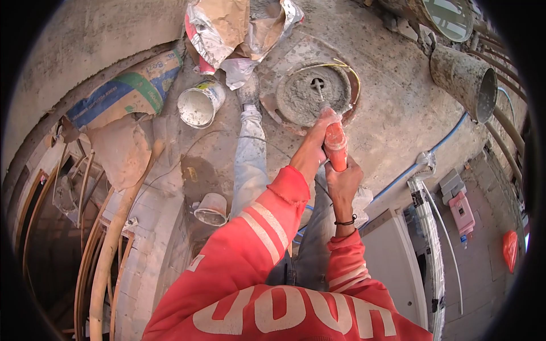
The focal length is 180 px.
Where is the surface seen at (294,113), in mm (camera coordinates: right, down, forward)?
(103, -248, 682)

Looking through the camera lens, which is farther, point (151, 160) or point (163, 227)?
point (163, 227)

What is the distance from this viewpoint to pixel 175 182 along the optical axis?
1270mm

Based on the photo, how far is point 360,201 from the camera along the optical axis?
1217 millimetres

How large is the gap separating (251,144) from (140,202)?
132.4 cm

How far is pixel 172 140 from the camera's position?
946mm

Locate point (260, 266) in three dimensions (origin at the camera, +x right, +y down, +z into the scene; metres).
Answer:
(-0.016, 0.172, 0.290)

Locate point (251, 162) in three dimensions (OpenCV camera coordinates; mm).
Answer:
(-66, -42, 651)

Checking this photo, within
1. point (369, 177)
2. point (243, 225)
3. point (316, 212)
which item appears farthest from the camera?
point (369, 177)

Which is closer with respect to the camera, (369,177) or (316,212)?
(316,212)

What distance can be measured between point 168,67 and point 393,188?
1709mm

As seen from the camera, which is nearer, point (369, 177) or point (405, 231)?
point (369, 177)

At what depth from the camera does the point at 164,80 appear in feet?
1.766

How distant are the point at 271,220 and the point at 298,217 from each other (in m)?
0.058

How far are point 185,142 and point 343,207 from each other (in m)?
1.014

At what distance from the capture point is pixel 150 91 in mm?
503

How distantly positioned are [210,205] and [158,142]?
662 millimetres

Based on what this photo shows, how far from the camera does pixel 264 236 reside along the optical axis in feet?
0.977

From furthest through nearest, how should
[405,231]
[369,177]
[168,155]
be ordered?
1. [405,231]
2. [369,177]
3. [168,155]

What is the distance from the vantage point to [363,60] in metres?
0.593

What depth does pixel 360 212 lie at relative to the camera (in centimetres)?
125.7

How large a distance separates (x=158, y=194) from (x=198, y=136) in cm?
79.8

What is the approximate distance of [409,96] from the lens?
663 mm
